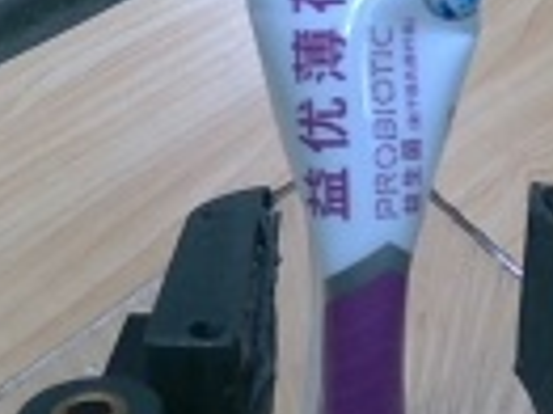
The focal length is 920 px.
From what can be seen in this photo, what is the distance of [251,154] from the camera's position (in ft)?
1.074

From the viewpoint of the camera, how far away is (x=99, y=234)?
311 millimetres

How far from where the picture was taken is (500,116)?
32.6 cm

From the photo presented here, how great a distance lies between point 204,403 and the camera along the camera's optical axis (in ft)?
0.243

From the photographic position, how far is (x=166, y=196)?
0.319m

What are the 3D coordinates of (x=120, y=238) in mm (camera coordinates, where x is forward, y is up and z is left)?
(309, -11, 52)

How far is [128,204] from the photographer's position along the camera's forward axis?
31.9 centimetres

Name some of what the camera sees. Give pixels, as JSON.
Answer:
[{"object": "toothpaste tube", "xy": [369, 86]}]

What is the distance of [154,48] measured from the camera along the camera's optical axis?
0.368 meters

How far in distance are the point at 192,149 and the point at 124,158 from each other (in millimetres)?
24

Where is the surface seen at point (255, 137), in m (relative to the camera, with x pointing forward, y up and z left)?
(0.333, 0.025, 0.007)

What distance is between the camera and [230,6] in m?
0.380

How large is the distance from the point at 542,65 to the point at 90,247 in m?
0.177
